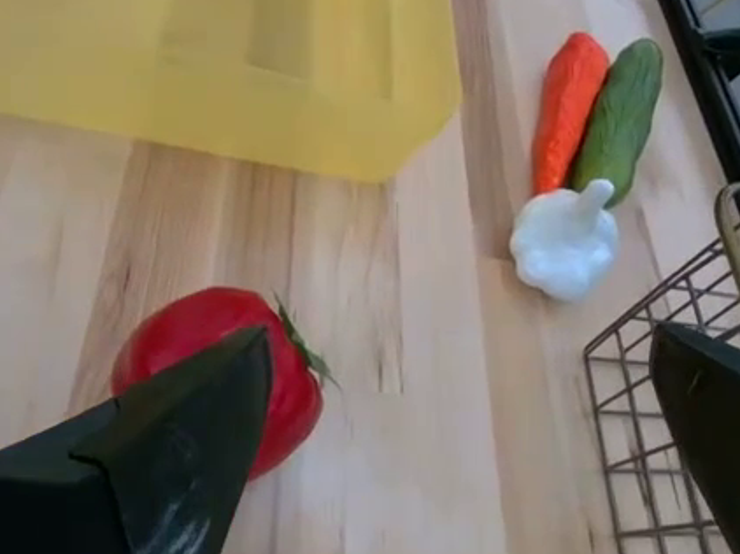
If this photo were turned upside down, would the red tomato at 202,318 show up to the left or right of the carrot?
right

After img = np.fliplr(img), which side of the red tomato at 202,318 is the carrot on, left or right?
left

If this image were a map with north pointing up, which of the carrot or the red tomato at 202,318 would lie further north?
the carrot

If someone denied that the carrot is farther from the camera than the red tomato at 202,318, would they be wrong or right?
wrong

